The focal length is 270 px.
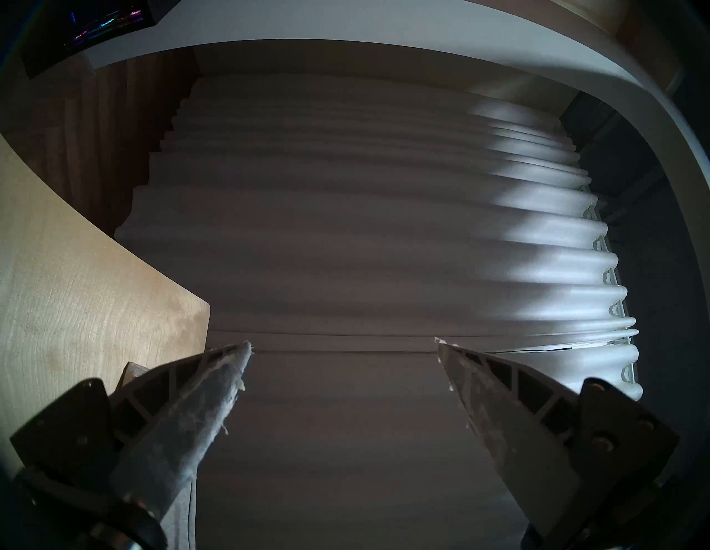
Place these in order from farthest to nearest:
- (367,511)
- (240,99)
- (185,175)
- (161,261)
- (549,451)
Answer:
(240,99) > (185,175) > (161,261) > (367,511) > (549,451)

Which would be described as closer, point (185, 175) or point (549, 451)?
point (549, 451)

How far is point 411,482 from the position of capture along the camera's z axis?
945 millimetres

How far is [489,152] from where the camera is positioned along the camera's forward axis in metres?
1.582

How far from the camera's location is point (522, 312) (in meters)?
1.250

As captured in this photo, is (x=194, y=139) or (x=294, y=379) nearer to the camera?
(x=294, y=379)

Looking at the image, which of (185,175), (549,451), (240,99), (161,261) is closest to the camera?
(549,451)

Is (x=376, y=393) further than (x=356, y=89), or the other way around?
(x=356, y=89)

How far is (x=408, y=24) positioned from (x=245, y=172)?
98.5 cm

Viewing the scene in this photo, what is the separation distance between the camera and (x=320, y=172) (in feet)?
4.548

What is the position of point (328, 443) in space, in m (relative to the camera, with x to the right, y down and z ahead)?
(-0.078, 0.645, 0.974)

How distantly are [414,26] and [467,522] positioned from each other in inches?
73.57

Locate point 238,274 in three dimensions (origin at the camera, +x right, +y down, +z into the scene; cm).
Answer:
(-47.2, 0.6, 113.1)

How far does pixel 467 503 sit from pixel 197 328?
47.60 inches

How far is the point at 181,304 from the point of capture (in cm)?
48.5

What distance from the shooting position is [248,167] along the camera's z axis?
1357 millimetres

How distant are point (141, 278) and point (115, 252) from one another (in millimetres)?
66

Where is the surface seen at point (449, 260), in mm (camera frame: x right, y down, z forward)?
(484, -60, 1278)

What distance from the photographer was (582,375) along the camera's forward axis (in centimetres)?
117.4

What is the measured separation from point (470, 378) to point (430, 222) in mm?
1343

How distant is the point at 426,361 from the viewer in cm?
112.3

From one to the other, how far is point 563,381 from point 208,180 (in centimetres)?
205.0

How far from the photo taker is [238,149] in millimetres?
1418
